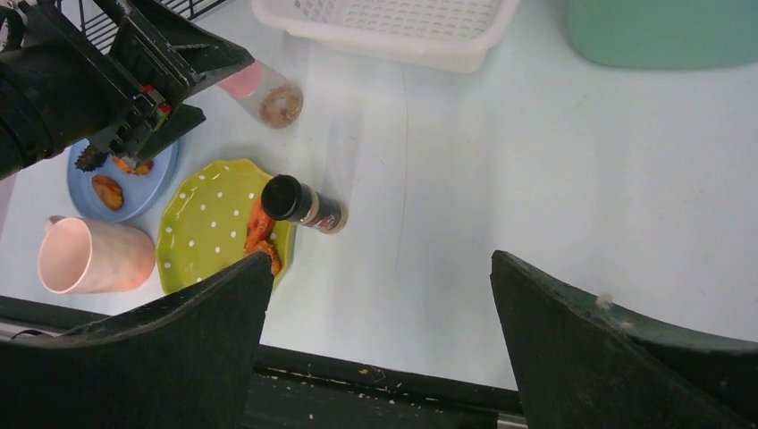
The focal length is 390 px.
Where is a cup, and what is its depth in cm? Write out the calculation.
Pixel: (96, 258)
Edges: (96, 221), (96, 292)
Size in pixels = 292 − 221 = 71 px
Physical size ≈ 8.4 cm
Distance = focal length × physical size ÷ size in pixels = 390 × 8.4 ÷ 71 = 46.1 cm
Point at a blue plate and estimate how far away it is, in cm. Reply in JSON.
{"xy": [143, 188], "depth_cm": 52.8}
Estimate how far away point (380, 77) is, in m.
0.447
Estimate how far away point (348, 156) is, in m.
0.441
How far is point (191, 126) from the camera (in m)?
0.348
